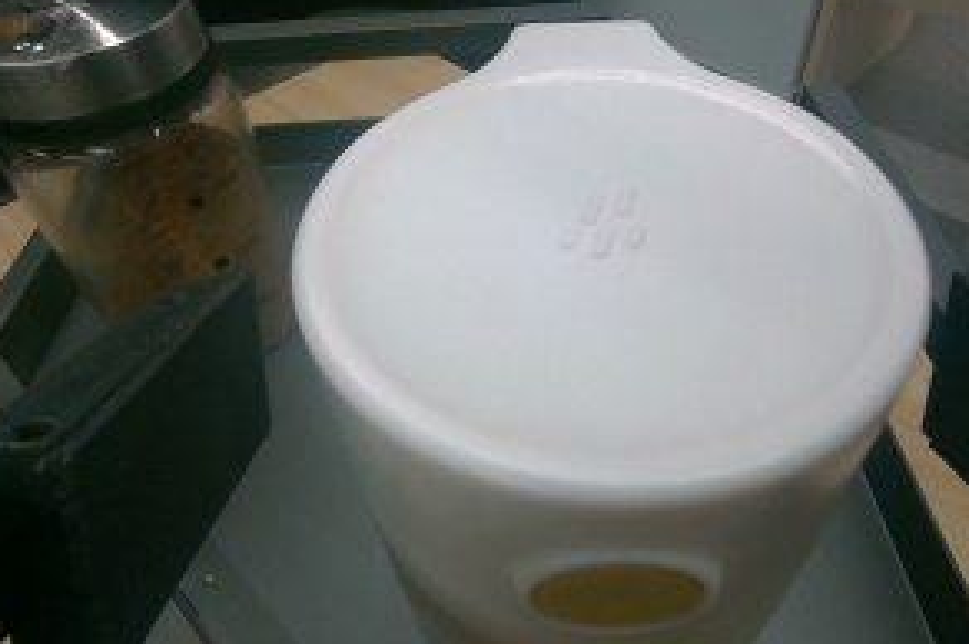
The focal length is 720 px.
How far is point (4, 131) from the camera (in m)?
0.158
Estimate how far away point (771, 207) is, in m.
0.071
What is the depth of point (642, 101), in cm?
8.5
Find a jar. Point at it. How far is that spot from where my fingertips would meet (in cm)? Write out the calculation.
Where the fingertips would meet: pixel (586, 291), depth ~ 11.2 cm
Jar: pixel (74, 48), depth ~ 15.0 cm
Ahead = object depth - fingertip depth = 15.0 - 11.2 = 3.8 cm
Right of the fingertips ~ -10.4 cm
Down from the fingertips ~ -4.9 cm
Total distance = sqrt(ahead**2 + right**2 + down**2) = sqrt(3.8**2 + (-10.4)**2 + (-4.9)**2) = 12.1 cm
